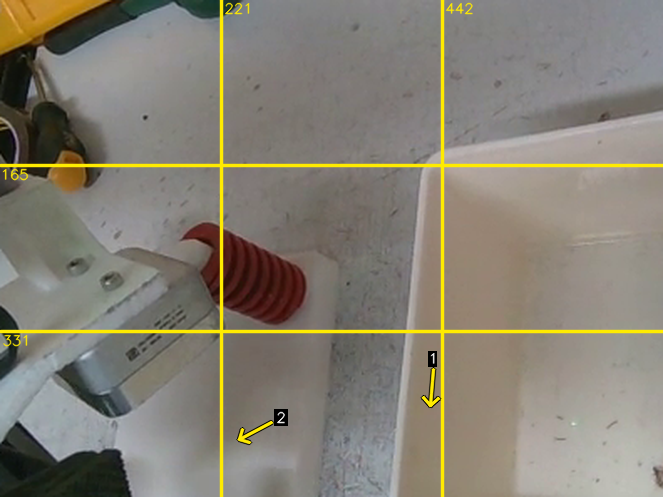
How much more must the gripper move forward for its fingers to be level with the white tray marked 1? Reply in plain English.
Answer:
Approximately 8.1 centimeters.
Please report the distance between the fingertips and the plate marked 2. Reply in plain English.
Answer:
Around 21.2 centimeters to the plate marked 2.
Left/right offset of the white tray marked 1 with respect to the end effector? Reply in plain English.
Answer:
About 0.9 centimeters to the right, I think.
